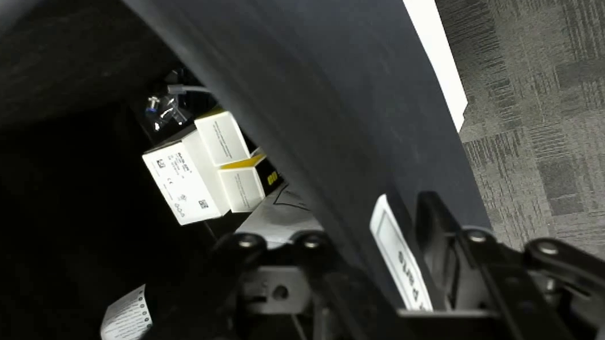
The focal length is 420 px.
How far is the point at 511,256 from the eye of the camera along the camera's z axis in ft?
0.388

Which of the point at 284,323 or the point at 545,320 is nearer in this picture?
the point at 545,320

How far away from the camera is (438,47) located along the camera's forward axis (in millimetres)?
1050

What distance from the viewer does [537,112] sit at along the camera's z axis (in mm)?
1239

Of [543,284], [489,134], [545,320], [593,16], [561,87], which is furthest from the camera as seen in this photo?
[489,134]

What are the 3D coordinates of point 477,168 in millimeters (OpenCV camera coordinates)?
(588, -4, 1397)

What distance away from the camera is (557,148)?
1257mm

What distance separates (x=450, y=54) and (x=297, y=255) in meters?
1.159

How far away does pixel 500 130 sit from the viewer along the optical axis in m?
1.308

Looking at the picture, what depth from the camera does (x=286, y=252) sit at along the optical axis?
4.66 inches

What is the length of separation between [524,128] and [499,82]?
0.539ft

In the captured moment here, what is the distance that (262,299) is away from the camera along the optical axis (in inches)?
3.91

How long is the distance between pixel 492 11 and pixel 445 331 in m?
1.292

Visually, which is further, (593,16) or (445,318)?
(593,16)

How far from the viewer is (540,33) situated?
115.0cm

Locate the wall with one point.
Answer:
(404,102)

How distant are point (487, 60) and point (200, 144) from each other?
109.9cm

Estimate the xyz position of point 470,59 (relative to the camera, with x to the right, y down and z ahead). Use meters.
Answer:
(0.506, -0.333, 1.255)
